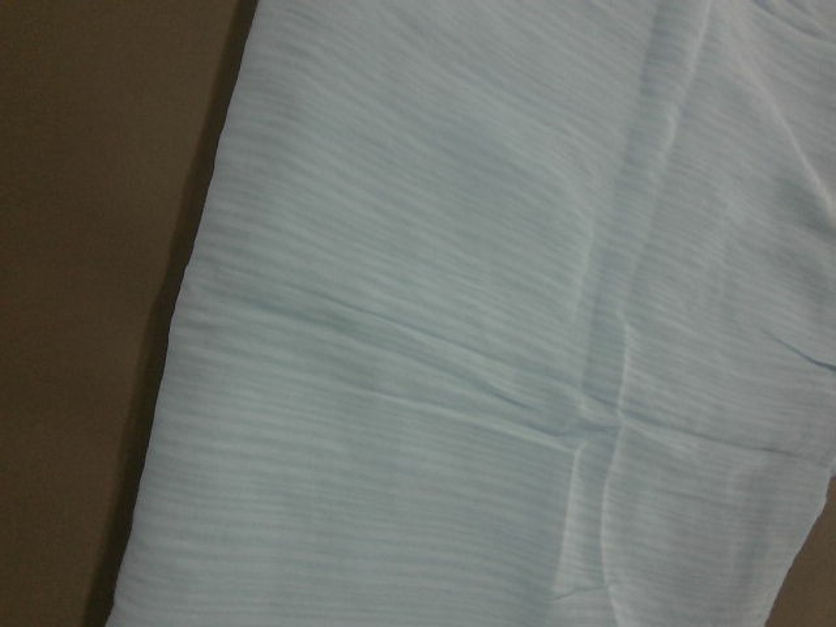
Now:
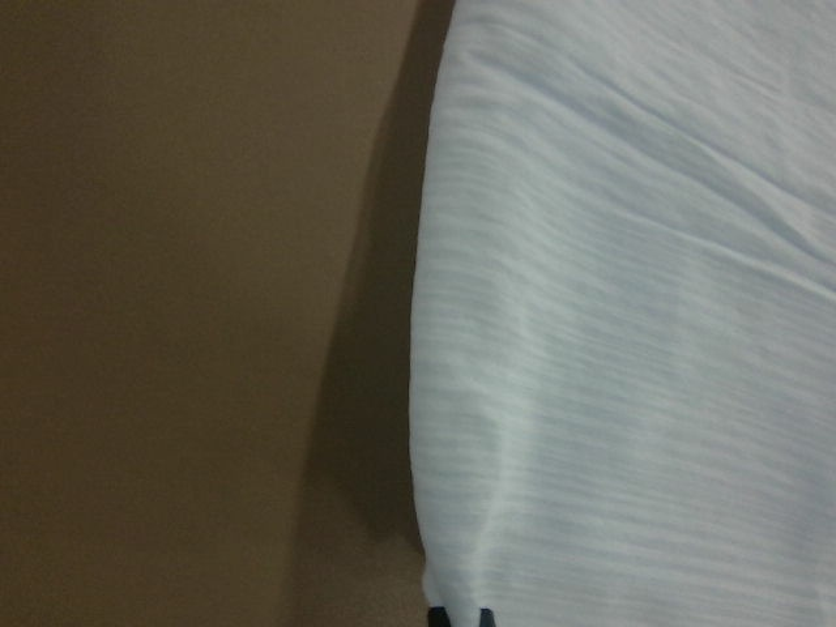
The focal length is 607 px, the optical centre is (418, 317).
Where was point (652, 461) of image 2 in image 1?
[381, 583]
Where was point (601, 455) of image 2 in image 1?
[335, 583]
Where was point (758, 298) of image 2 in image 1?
[469, 443]
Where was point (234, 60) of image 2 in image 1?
out of view
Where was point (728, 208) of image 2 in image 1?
[439, 376]
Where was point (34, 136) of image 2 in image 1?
out of view
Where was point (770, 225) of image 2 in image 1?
[476, 385]
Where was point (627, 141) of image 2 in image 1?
[349, 335]
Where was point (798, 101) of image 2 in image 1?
[497, 287]
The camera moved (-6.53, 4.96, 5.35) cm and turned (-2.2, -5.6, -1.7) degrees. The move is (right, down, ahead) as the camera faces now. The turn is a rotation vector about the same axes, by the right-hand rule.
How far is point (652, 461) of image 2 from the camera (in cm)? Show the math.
In image 1: (381, 583)
Lens distortion: small
With the camera's turn undone = (381, 583) rotated by (2.2, 5.6, 1.7) degrees = (433, 555)
Parallax in x = 433 − 652 = -219 px
Pixels from centre = 433 − 418 = 15 px
Depth = (focal length × move right − pixels from centre × move ahead) ÷ parallax = (607 × (-6.53) − 15 × 5.35) ÷ (-219) = (-3963.71 − 80.25) ÷ (-219) = -4043.96 ÷ (-219) = 18.5 cm
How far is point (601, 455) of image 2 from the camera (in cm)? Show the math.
In image 1: (335, 583)
Lens distortion: small
With the camera's turn undone = (335, 583) rotated by (2.2, 5.6, 1.7) degrees = (388, 552)
Parallax in x = 388 − 601 = -213 px
Pixels from centre = 388 − 418 = -30 px
Depth = (focal length × move right − pixels from centre × move ahead) ÷ parallax = (607 × (-6.53) − (-30) × 5.35) ÷ (-213) = (-3963.71 − (-160.5)) ÷ (-213) = -3803.21 ÷ (-213) = 17.9 cm
